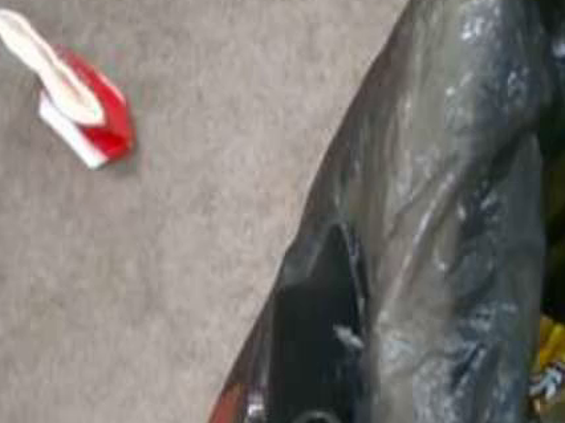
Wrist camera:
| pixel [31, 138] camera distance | 0.68 metres |
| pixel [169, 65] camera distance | 0.73 metres |
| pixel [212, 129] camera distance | 0.68 metres |
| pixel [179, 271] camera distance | 0.60 metres |
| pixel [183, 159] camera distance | 0.66 metres |
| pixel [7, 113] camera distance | 0.70 metres |
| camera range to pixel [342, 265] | 0.14 metres |
